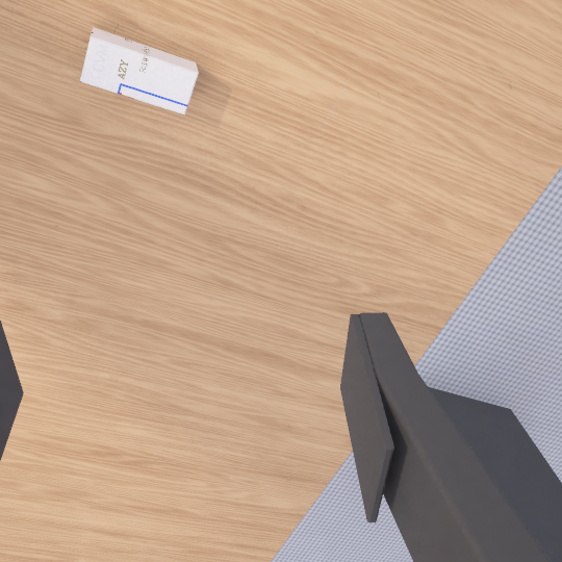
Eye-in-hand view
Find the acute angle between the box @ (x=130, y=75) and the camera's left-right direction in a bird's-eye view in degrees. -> 23 deg
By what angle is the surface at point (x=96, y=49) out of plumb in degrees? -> 90 deg
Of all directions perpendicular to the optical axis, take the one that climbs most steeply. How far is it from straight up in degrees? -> 55 deg
